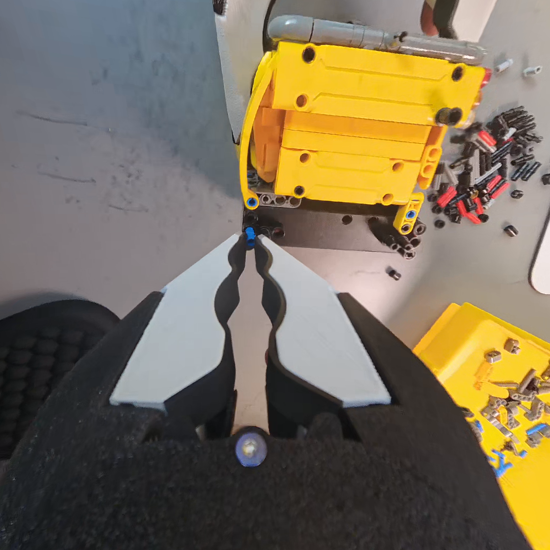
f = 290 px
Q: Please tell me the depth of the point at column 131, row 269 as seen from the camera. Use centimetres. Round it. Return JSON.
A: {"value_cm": 23}
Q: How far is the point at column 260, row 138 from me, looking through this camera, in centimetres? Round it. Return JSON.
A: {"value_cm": 14}
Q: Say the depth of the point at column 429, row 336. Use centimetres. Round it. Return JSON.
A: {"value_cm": 31}
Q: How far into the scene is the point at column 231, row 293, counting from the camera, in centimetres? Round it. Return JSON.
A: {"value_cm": 10}
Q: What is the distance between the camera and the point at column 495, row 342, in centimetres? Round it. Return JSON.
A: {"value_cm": 33}
